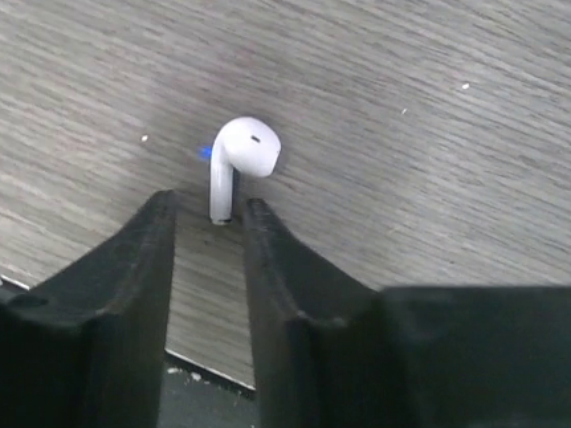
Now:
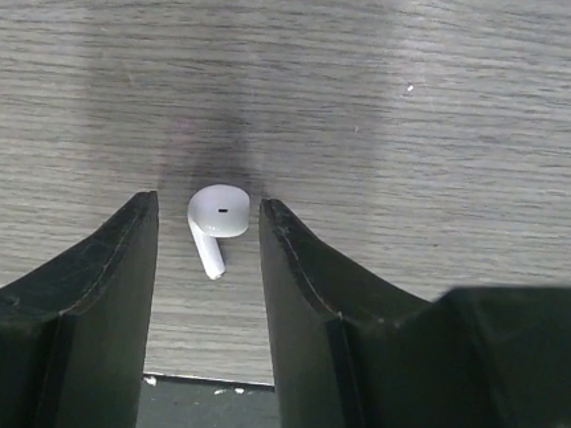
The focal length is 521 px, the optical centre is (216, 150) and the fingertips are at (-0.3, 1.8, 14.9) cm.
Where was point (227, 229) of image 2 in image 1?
[253, 162]
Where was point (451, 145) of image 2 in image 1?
[491, 156]
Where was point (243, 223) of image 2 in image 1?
[270, 165]
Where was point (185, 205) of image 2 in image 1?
[213, 137]
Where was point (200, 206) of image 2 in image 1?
[231, 133]
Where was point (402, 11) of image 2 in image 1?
[474, 10]
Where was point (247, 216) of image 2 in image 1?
[275, 162]
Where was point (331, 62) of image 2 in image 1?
[398, 39]
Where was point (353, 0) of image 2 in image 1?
out of view
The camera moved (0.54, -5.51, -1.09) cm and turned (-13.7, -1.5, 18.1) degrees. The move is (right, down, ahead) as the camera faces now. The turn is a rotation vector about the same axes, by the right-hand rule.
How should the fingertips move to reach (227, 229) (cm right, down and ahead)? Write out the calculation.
In image 1: (253, 162)
Lens distortion: small
Corrected for the turn = (253, 162) rotated by (13.7, 1.5, -18.1) degrees = (250, 23)
Parallax in y = 23 - 229 = -206 px
Pixels from centre = 23 - 150 = -127 px
Depth = (focal length × move down - pixels from centre × move ahead) / parallax = (521 × (-5.51) - (-127) × (-1.09)) / (-206) = (-2870.71 - 138.43) / (-206) = -3009.14 / (-206) = 14.6 cm
Right of the camera = (x - centre x) × depth / focal length = (227 - 216) × 14.6 / 521 = 0.3 cm
Down from the camera = (y - centre y) × depth / focal length = (229 - 150) × 14.6 / 521 = 2.2 cm
From the fingertips = (right, down, depth) - fingertips = (0.3, 2.2, 14.6) - (-0.3, 1.8, 14.9) = (0.6, 0.4, -0.3) cm
If I closed now, would that point be between the fingertips? yes
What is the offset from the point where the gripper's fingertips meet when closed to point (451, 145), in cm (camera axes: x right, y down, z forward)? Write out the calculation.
In image 1: (491, 156)
Lens distortion: small
Corrected for the turn = (491, 156) rotated by (13.7, 1.5, -18.1) degrees = (489, -64)
Parallax in y = -64 - 145 = -209 px
Pixels from centre = -64 - 150 = -214 px
Depth = (focal length × move down - pixels from centre × move ahead) / parallax = (521 × (-5.51) - (-214) × (-1.09)) / (-209) = (-2870.71 - 233.26) / (-209) = -3103.97 / (-209) = 14.9 cm
Right of the camera = (x - centre x) × depth / focal length = (451 - 216) × 14.9 / 521 = 6.7 cm
Down from the camera = (y - centre y) × depth / focal length = (145 - 150) × 14.9 / 521 = -0.1 cm
From the fingertips = (right, down, depth) - fingertips = (6.7, -0.1, 14.9) - (-0.3, 1.8, 14.9) = (7.0, -1.9, 0.0) cm
If I closed now, would that point be between the fingertips? no
